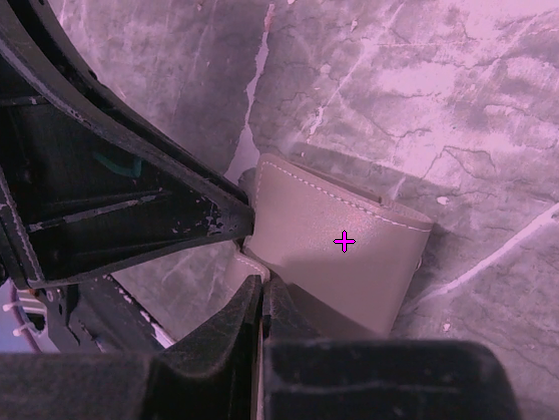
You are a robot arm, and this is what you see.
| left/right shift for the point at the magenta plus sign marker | 24 mm right |
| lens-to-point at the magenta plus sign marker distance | 132 mm |
